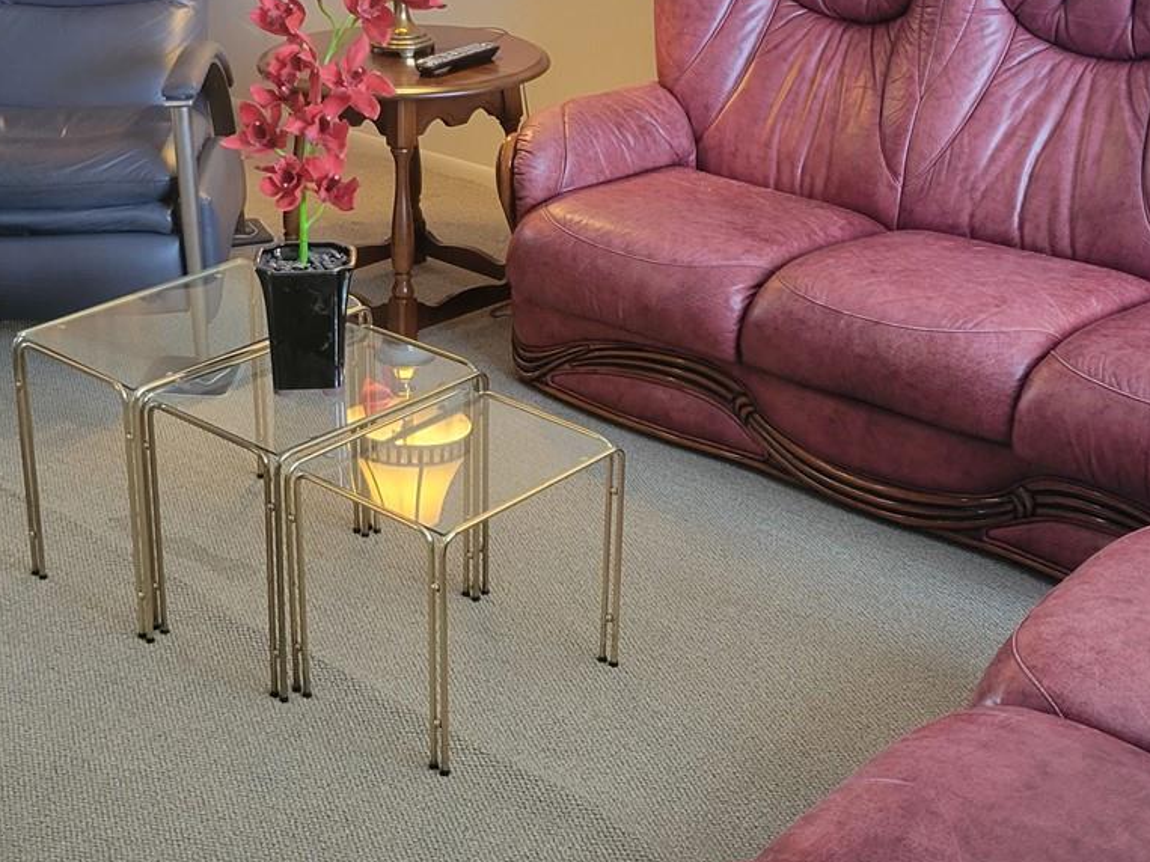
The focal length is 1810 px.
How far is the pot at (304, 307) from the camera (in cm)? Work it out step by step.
Edges: (306, 241), (311, 390)
Actual size ≈ 21.4 cm
Size in pixels = √((311 − 306)² + (390 − 241)²) = 149 px
Distance = focal length × actual size ÷ size in pixels = 1810 × 21.4 ÷ 149 = 260.0 cm
